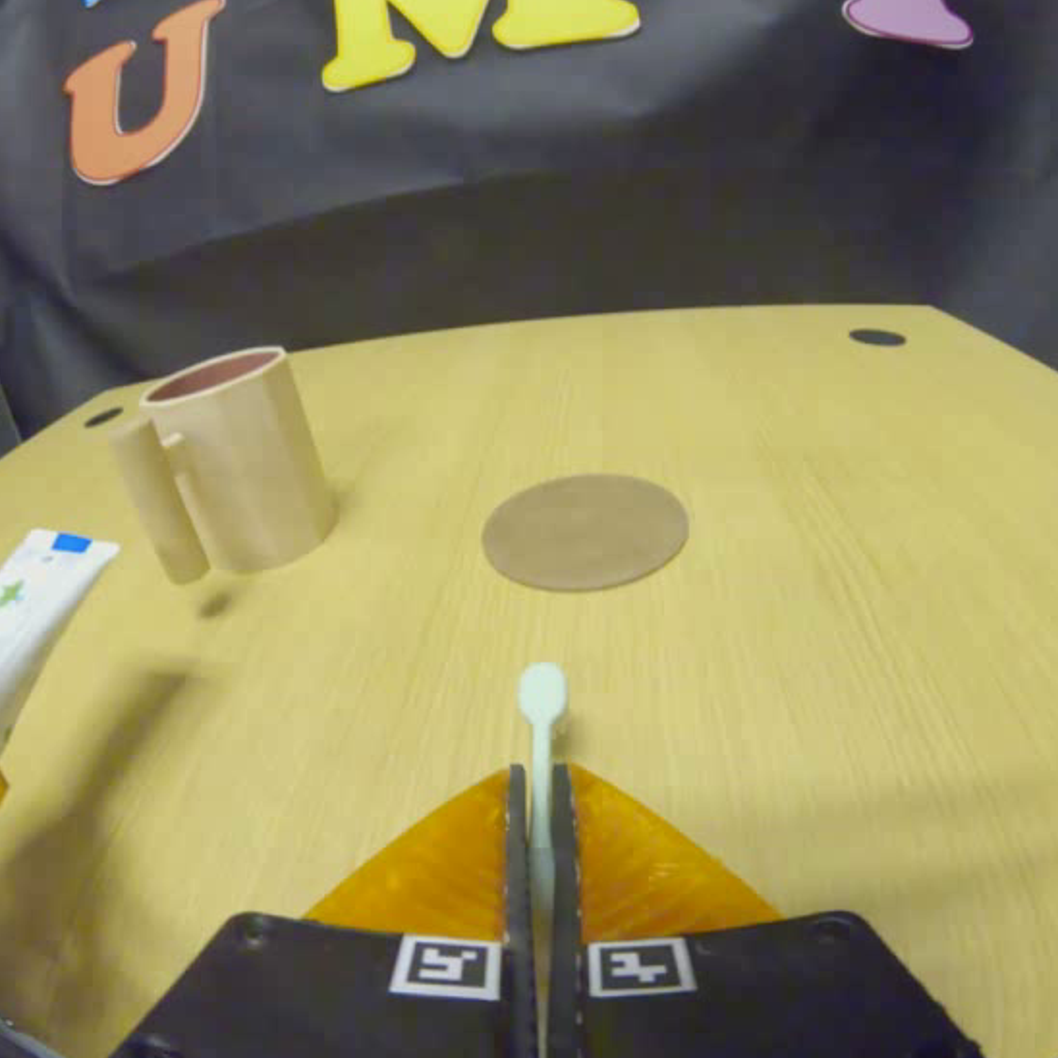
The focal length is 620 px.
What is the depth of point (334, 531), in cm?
32.0
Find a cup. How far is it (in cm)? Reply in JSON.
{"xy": [219, 450], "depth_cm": 26.2}
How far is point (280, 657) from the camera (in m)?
0.235
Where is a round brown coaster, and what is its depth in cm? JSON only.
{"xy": [580, 533], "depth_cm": 29.0}
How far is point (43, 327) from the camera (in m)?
0.725
